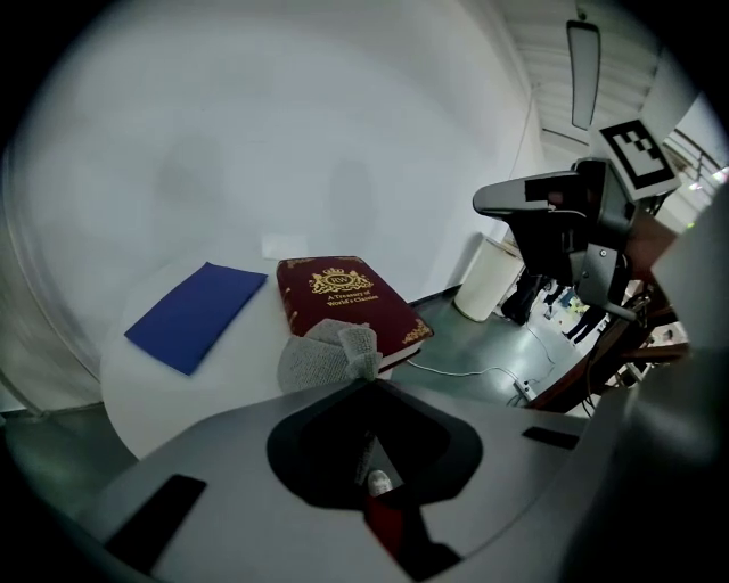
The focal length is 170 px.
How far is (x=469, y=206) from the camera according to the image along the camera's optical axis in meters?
1.077

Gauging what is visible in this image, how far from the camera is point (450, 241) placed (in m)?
1.186

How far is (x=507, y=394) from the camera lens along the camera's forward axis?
95.1 cm

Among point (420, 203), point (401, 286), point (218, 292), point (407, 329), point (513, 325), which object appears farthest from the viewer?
point (513, 325)

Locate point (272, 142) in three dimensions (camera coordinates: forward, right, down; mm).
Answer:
(348, -254, -413)

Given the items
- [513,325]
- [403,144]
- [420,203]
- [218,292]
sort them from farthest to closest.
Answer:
1. [513,325]
2. [420,203]
3. [403,144]
4. [218,292]

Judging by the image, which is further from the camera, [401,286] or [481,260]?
[481,260]

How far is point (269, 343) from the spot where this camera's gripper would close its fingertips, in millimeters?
152

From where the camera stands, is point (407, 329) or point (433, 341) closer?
point (407, 329)

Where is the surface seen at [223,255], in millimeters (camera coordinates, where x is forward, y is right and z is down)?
(314, -313, -83)

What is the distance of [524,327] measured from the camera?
1.686 m

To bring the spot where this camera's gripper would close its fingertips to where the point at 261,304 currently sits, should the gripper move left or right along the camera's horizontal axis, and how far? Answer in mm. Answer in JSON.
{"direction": "left", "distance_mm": 167}

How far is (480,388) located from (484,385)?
0.063 m

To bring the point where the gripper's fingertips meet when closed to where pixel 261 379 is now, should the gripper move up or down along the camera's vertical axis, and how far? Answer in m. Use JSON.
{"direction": "down", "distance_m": 0.039}

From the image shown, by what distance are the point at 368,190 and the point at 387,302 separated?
0.547 meters

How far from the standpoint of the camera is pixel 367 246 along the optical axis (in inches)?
30.22

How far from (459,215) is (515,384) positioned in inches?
55.13

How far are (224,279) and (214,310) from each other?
8.2cm

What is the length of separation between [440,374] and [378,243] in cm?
90.9

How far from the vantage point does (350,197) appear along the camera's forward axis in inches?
23.00

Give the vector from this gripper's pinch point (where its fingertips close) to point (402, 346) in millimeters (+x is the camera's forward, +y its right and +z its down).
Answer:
(74, 33, 6)

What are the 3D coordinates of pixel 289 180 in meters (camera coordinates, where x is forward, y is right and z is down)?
(0.439, -0.227, -0.339)

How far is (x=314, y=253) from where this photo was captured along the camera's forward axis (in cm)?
63.6

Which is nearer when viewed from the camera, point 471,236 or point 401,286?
point 401,286

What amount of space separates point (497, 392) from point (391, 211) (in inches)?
54.64

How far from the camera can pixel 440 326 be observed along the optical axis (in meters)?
1.367

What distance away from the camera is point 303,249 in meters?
0.381
